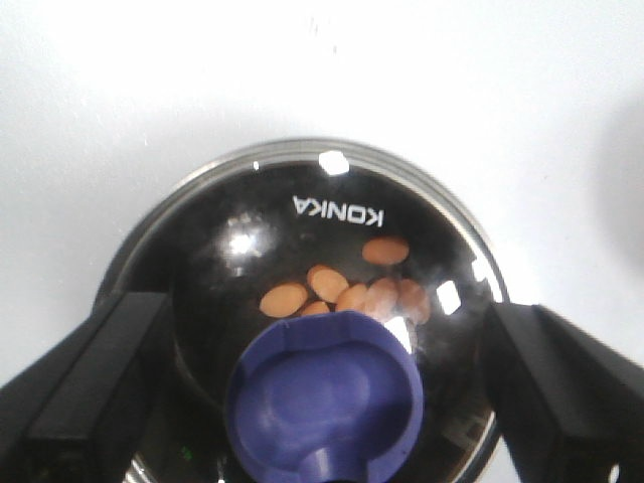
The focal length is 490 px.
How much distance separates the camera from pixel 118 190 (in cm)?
27.2

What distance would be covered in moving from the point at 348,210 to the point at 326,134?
0.048m

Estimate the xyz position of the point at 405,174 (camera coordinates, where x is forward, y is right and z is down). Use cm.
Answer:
(21.8, 3.6, -2.0)

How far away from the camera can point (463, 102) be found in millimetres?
292

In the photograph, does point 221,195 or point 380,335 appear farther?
point 221,195

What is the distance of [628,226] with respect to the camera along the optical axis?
11.95 inches

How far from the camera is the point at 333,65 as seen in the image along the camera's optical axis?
0.284 meters

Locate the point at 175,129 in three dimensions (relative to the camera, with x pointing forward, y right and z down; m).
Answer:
(0.275, -0.082, -0.050)

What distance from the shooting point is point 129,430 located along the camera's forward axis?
0.088 meters

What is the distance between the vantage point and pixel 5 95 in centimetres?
26.6

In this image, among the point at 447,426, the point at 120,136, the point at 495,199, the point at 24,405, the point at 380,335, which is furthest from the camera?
the point at 495,199

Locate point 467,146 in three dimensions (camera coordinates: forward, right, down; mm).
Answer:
(293, 85, -43)

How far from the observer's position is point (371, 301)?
0.880 feet

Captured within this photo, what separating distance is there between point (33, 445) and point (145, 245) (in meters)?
0.128

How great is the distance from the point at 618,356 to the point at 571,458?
0.024 metres

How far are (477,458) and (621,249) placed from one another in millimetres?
172

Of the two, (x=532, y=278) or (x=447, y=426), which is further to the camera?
(x=532, y=278)

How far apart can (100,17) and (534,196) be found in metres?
0.267

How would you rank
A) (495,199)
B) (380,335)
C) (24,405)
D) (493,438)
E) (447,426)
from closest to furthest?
(24,405) < (380,335) < (493,438) < (447,426) < (495,199)

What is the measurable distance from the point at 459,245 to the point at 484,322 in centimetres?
11.7

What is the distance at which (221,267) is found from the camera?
268mm

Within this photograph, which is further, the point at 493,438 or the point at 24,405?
the point at 493,438

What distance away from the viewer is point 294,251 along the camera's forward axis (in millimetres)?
271
